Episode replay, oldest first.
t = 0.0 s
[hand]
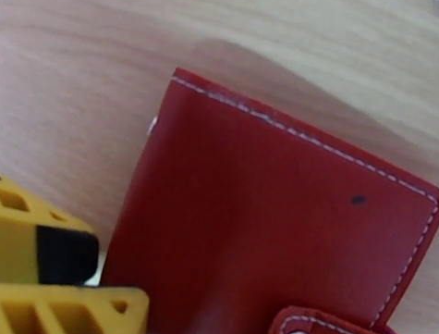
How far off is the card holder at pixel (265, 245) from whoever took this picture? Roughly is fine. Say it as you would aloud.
nine centimetres

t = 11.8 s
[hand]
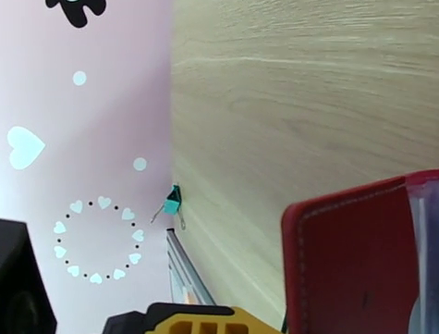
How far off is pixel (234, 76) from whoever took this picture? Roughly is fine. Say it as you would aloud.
thirty-two centimetres

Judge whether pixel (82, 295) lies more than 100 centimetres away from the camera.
no

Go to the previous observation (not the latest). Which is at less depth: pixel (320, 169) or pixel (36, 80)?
pixel (320, 169)

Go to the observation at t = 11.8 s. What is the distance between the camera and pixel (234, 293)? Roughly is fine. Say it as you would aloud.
thirty-seven centimetres

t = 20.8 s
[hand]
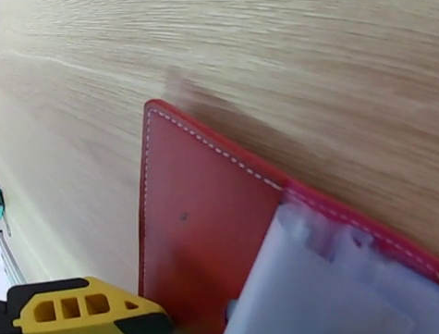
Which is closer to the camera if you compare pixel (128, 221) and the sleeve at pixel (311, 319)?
the sleeve at pixel (311, 319)

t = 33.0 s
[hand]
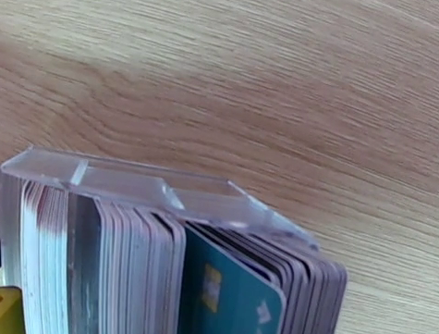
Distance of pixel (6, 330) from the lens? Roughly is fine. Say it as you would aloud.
ten centimetres

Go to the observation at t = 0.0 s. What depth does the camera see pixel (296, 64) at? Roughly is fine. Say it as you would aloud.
ten centimetres

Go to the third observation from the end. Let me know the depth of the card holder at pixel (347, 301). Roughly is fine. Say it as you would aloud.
nine centimetres

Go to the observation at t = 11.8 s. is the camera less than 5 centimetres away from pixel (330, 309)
no

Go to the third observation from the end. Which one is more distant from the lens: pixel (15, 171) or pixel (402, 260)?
pixel (15, 171)

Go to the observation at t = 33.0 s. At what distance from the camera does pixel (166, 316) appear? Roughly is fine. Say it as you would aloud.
nine centimetres

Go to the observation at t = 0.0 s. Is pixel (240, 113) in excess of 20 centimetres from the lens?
no

